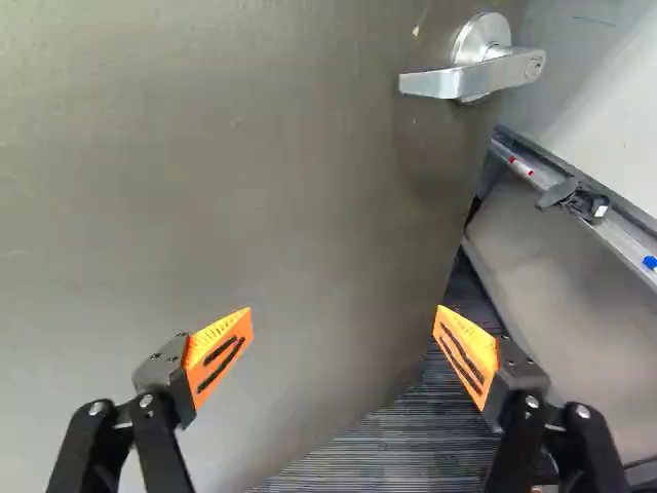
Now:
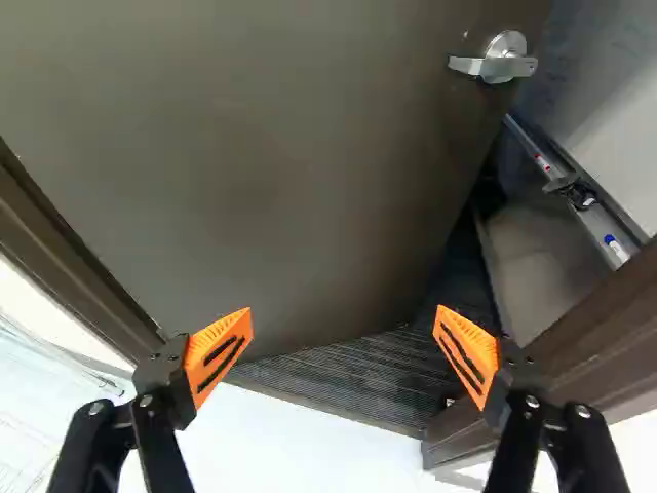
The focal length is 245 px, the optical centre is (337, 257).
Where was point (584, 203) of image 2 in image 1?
[596, 214]
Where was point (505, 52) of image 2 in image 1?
[484, 50]
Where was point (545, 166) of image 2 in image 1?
[527, 171]
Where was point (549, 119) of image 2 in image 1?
[511, 115]
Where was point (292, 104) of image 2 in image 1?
[128, 222]
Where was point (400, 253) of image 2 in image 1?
[390, 330]
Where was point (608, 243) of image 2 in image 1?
[651, 268]
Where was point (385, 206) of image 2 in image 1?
[355, 294]
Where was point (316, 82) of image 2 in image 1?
[163, 174]
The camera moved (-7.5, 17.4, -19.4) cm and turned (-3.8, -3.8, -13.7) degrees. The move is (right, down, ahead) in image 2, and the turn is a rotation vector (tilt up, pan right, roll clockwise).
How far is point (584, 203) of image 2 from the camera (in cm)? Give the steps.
Same point in image 1: (596, 214)
Lens distortion: small
With the camera's turn undone = (596, 214) rotated by (3.8, 3.8, 13.7) degrees = (640, 264)
Parallax in y = 264 - 203 = 61 px
Pixels from centre = 264 - 257 = 7 px
Depth = (focal length × move down - pixels from centre × move ahead) / parallax = (245 × 17.4 - 7 × (-19.4)) / 61 = (4263 - (-135.8)) / 61 = 4398.8 / 61 = 72.1 cm
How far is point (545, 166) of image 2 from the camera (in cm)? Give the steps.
Same point in image 1: (527, 171)
Lens distortion: small
With the camera's turn undone = (527, 171) rotated by (3.8, 3.8, 13.7) degrees = (577, 201)
Parallax in y = 201 - 166 = 35 px
Pixels from centre = 201 - 257 = -56 px
Depth = (focal length × move down - pixels from centre × move ahead) / parallax = (245 × 17.4 - (-56) × (-19.4)) / 35 = (4263 - 1086.4) / 35 = 3176.6 / 35 = 90.8 cm
